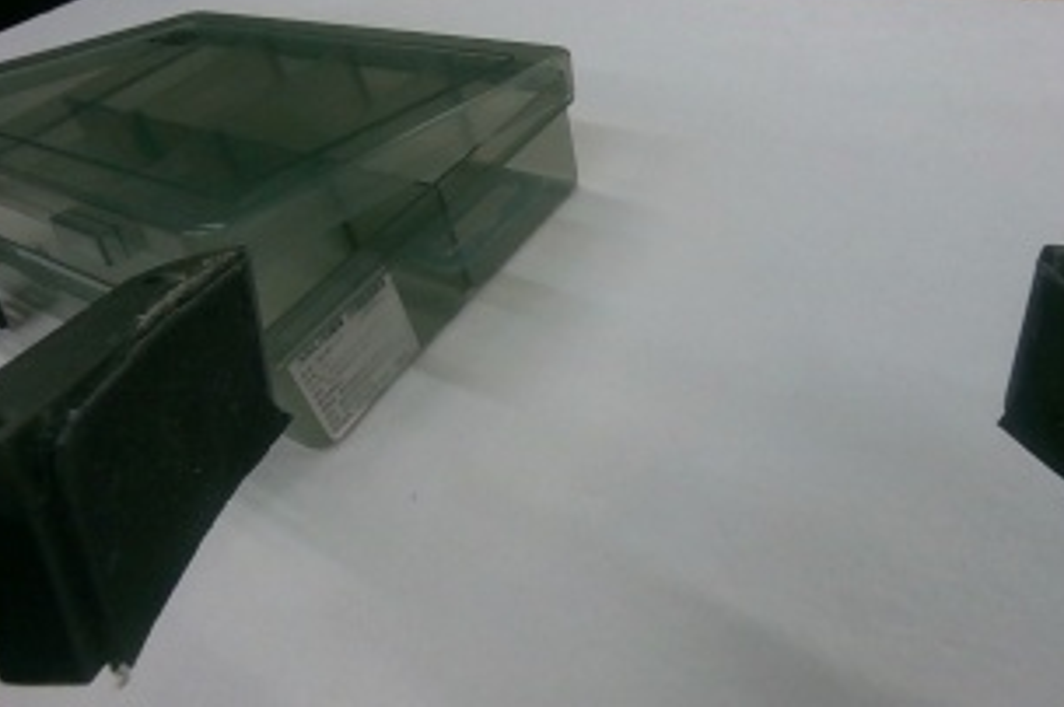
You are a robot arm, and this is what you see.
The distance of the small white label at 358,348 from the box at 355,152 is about 0.049 m.
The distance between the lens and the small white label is 0.189 m.
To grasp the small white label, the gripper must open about 0.034 m.
